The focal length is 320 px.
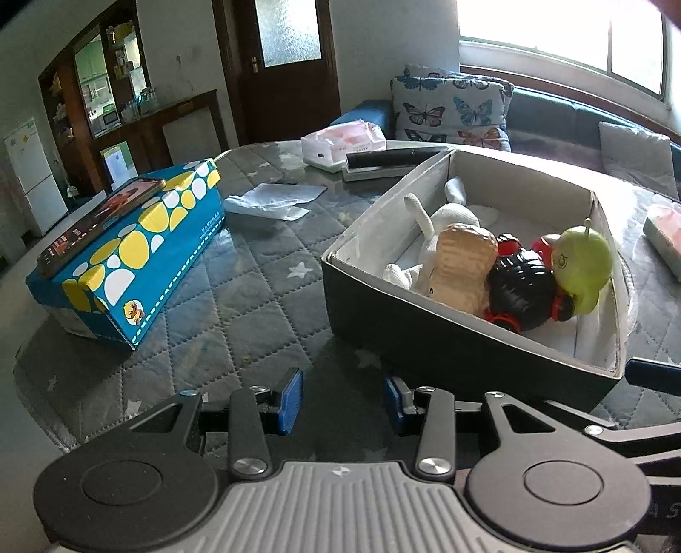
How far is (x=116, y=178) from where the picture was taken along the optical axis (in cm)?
266.8

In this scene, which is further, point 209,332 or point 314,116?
point 314,116

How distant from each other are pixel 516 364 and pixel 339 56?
208.4 cm

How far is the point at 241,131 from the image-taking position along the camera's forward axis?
2082 millimetres

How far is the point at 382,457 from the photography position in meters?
0.169

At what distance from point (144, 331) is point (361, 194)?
1.012 feet

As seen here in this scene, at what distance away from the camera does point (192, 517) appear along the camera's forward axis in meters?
0.043

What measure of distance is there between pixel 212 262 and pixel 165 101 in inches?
103.63

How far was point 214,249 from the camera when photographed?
34.4cm

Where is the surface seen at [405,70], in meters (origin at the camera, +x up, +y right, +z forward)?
(1.275, 0.345, 1.393)

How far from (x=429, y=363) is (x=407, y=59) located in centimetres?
197.0

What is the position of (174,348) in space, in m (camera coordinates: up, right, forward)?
(-0.041, -0.145, 0.242)

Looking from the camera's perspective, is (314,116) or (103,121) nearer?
(314,116)

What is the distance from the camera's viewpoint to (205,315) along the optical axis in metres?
0.268

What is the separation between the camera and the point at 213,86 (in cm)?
182.8

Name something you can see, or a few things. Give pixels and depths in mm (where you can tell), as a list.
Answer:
- white plush toy (447, 221)
- green gourd toy (581, 264): 163 mm
- black bar (396, 160): 425 mm
- phone (98, 221): 234 mm
- dark cardboard box (426, 336): 172 mm
- tan peanut toy (462, 264): 202 mm

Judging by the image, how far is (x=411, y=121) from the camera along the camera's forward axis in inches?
54.76

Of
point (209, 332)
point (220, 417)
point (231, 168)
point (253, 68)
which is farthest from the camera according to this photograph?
point (253, 68)
